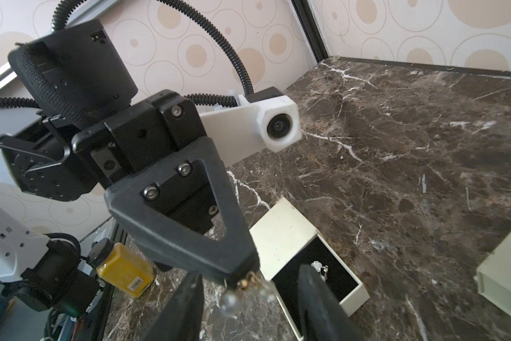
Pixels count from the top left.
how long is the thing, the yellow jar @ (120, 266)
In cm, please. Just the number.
10.9
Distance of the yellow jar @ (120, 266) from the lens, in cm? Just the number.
38.5
